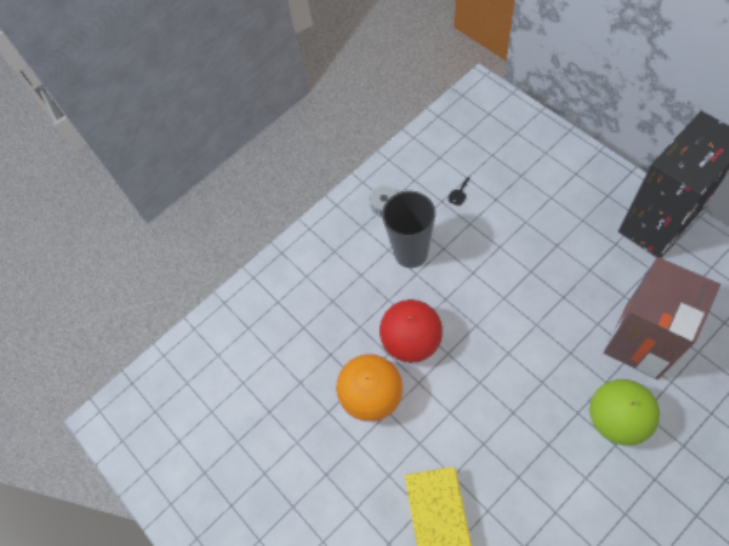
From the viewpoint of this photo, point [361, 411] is 816 mm away.
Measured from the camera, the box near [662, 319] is 750 mm away.
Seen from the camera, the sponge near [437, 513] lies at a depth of 788 mm.
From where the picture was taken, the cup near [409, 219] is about 930 mm away.
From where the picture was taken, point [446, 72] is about 2280 mm away.
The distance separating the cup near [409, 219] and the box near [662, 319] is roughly 336 mm.
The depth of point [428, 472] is 808 mm.
